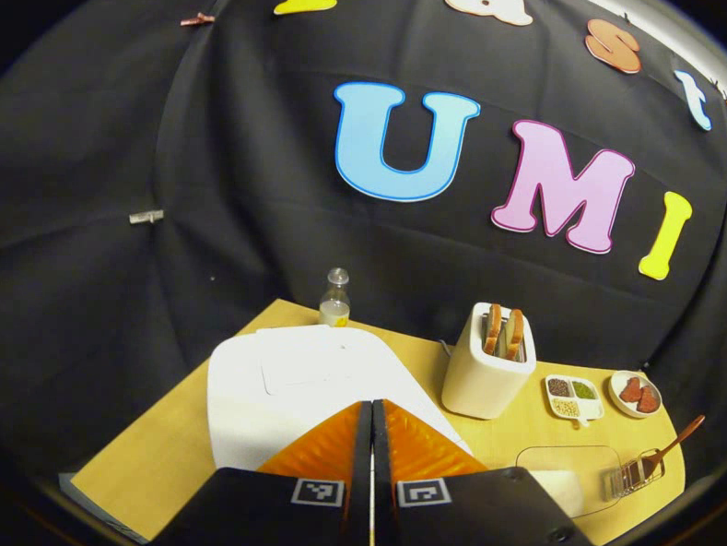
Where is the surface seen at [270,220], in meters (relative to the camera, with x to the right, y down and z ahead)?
(-0.230, -0.145, 0.690)

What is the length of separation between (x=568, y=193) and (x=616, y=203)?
0.497ft

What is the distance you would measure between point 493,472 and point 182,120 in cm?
92.9

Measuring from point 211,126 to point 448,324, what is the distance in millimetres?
868

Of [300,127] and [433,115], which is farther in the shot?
[300,127]

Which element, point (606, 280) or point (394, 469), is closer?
point (394, 469)

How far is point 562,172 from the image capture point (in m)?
0.52

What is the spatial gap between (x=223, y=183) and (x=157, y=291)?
1.421 ft

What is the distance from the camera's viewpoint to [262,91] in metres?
0.57

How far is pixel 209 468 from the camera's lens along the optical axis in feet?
0.96

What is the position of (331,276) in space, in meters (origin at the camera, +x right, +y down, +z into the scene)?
(-0.064, 0.007, 0.579)

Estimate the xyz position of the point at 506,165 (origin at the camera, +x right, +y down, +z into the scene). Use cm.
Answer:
(31.4, -26.9, 55.6)

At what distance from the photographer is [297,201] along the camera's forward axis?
67.2 centimetres

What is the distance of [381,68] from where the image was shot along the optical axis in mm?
515

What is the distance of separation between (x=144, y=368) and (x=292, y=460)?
37.87 inches

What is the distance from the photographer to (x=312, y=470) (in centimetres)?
8.3

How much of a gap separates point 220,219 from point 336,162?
0.36 metres

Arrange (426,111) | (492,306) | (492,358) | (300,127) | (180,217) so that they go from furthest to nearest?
(180,217) → (300,127) → (426,111) → (492,306) → (492,358)

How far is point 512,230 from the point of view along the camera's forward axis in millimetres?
608

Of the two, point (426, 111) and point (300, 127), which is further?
point (300, 127)

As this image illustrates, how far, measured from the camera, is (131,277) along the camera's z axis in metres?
0.64

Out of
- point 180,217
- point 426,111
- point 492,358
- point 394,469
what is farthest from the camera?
point 180,217

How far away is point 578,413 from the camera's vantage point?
432mm
